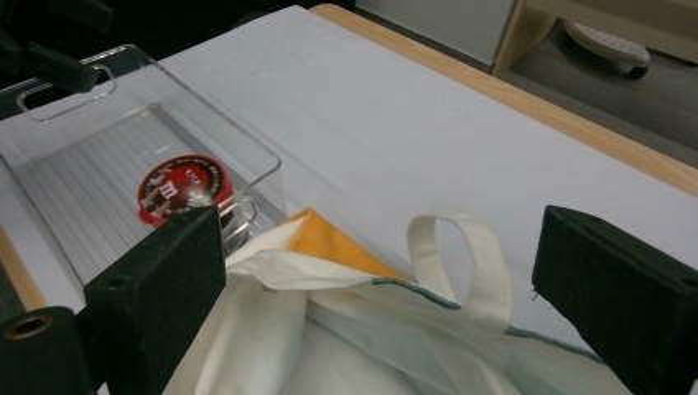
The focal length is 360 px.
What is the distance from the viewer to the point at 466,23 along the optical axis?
1.45 metres

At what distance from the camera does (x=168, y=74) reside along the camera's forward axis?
392mm

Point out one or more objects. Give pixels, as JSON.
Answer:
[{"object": "tray", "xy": [204, 106]}]

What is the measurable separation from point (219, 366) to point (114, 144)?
12.22 inches

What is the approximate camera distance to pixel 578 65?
1610 millimetres

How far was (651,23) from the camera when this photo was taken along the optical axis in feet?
3.61

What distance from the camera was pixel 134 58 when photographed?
39.8 centimetres

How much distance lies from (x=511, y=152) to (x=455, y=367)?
0.915ft

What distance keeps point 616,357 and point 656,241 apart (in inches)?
13.96

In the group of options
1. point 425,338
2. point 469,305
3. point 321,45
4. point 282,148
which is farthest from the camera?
point 321,45

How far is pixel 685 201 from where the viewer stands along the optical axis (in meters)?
0.36

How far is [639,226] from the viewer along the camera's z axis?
1.128 feet

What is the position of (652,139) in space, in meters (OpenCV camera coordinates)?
(1.122, -0.214, 1.308)

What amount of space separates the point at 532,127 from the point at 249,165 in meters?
0.34

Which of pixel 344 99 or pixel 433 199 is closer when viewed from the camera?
pixel 433 199

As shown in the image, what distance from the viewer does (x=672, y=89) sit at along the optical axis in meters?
1.50

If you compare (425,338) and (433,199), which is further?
(433,199)

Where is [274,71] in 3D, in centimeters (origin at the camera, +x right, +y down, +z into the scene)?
(-10.3, -17.4, 49.4)
